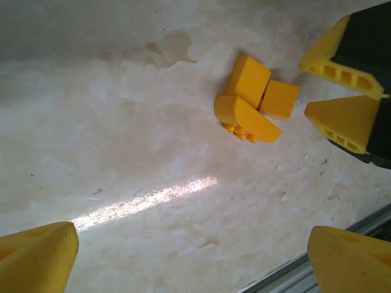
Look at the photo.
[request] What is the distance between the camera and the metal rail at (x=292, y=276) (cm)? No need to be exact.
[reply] 34 cm
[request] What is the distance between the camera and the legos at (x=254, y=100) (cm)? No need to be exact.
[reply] 22 cm
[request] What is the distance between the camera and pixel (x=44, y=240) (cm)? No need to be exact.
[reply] 8 cm
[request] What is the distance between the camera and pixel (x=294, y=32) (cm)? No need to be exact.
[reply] 25 cm
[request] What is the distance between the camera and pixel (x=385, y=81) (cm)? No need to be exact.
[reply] 13 cm
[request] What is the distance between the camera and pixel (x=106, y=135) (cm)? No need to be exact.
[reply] 18 cm
